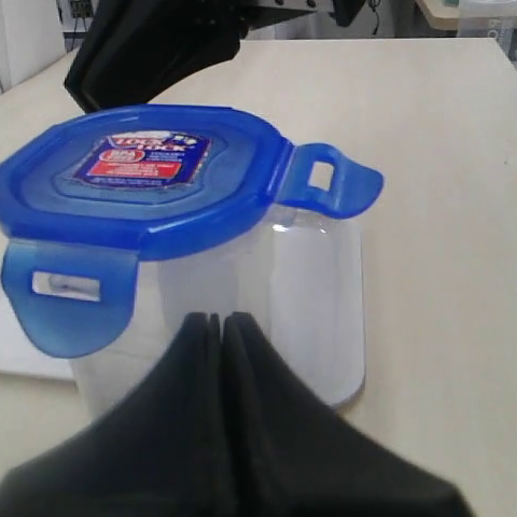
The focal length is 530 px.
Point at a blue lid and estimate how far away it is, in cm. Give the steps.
Position in the image: (122, 187)
Endpoints: (1, 276), (278, 132)
Apparent size = sqrt((278 - 1)**2 + (276 - 132)**2) = 312 px
True size ~ 9.0 cm
Depth = focal length * true size / apparent size = 530 * 9.0 / 312 = 15.3 cm
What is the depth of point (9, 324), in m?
0.36
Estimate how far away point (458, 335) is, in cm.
32.1
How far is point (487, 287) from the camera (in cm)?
35.5
